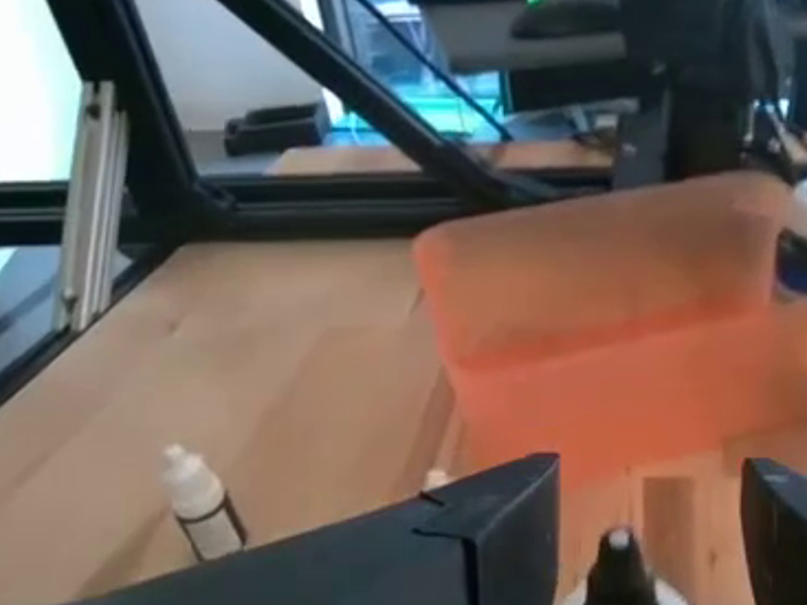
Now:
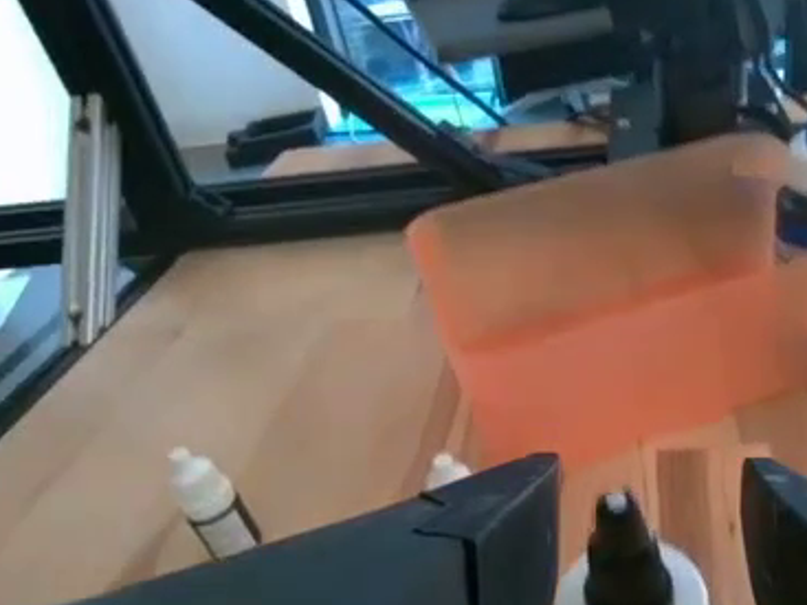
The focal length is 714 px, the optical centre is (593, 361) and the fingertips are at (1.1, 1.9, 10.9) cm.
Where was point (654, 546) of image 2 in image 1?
[650, 586]
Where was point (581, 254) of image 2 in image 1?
[581, 278]
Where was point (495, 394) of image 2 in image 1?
[489, 412]
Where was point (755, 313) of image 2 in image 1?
[749, 350]
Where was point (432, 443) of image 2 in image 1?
[422, 456]
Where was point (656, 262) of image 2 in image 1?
[654, 293]
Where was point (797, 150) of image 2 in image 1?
[800, 196]
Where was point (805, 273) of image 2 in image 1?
[801, 316]
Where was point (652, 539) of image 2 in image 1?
[648, 578]
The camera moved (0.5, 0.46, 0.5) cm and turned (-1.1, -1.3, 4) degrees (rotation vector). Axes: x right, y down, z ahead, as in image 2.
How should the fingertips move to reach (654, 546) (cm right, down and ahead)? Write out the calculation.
In image 1: (650, 586)
Lens distortion: small
With the camera's turn undone = (650, 586) rotated by (1.1, 1.3, -4) degrees = (681, 566)
Shift in x = 681 - 654 = 27 px
Pixels from centre = 681 - 593 = 88 px
Depth = (focal length × move right - pixels from centre × move ahead) / shift = (714 × 0.5 - 88 × 0.5) / 27 = (357 - 44) / 27 = 313 / 27 = 11.6 cm
Right of the camera = (x - centre x) × depth / focal length = (654 - 593) × 11.6 / 714 = 1.0 cm
Down from the camera = (y - centre y) × depth / focal length = (546 - 361) × 11.6 / 714 = 3.0 cm
Offset = (right, down, depth) - fingertips = (1.0, 3.0, 11.6) - (1.1, 1.9, 10.9) = (-0.1, 1.1, 0.7) cm
If I closed now, would that point be between the fingertips? maybe
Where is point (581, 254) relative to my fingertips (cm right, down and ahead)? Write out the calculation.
In image 1: (581, 278)
Lens distortion: small
With the camera's turn undone = (581, 278) rotated by (1.1, 1.3, -4) degrees = (591, 265)
Shift in y = 265 - 254 = 11 px
Pixels from centre = 265 - 361 = -96 px
Depth = (focal length × move down - pixels from centre × move ahead) / shift = (714 × 0.46 - (-96) × 0.5) / 11 = (328.44 - (-48)) / 11 = 376.44 / 11 = 34.2 cm
Right of the camera = (x - centre x) × depth / focal length = (581 - 593) × 34.2 / 714 = -0.6 cm
Down from the camera = (y - centre y) × depth / focal length = (254 - 361) × 34.2 / 714 = -5.1 cm
Offset = (right, down, depth) - fingertips = (-0.6, -5.1, 34.2) - (1.1, 1.9, 10.9) = (-1.7, -7.0, 23.3) cm
If I closed now, would that point be between the fingertips? no
